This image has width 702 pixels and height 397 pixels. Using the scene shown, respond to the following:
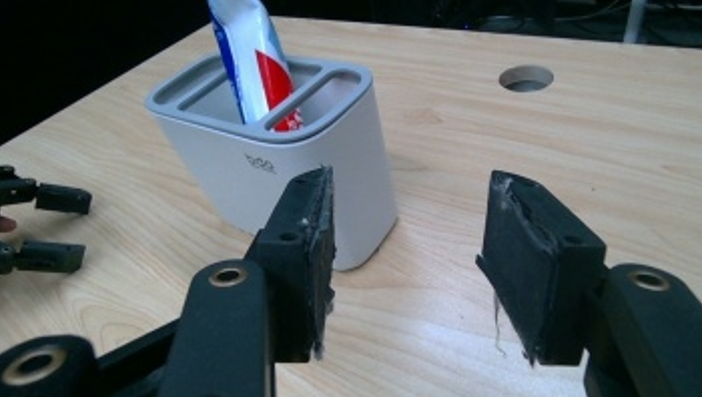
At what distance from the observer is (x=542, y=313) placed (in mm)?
76

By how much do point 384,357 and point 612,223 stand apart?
165 millimetres

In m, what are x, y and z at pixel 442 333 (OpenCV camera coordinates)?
(0.051, 0.076, 0.242)

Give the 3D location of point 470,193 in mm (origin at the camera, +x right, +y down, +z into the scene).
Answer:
(87, -4, 314)

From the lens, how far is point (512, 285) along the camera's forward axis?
0.089 metres

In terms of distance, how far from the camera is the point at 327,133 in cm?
21.5

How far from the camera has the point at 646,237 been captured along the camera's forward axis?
9.93 inches

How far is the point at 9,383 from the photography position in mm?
54

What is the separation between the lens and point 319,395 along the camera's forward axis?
235 mm

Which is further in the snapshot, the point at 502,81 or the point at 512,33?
the point at 512,33

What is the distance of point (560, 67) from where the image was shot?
0.404 metres

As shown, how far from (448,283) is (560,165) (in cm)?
13.1

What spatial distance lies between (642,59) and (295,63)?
325mm

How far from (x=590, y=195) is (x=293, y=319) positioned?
27.1 cm

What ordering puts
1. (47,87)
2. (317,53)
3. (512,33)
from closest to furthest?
(317,53) → (47,87) → (512,33)

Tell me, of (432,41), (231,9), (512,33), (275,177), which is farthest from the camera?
(512,33)

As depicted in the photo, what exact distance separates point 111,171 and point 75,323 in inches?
7.41

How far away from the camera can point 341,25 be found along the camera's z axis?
597 millimetres

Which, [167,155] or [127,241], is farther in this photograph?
[167,155]

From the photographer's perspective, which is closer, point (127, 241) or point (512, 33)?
point (127, 241)

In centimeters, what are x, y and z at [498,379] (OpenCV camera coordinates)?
(7.4, 9.2, 21.7)

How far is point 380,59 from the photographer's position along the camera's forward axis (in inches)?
19.62

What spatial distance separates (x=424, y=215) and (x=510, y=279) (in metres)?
0.221
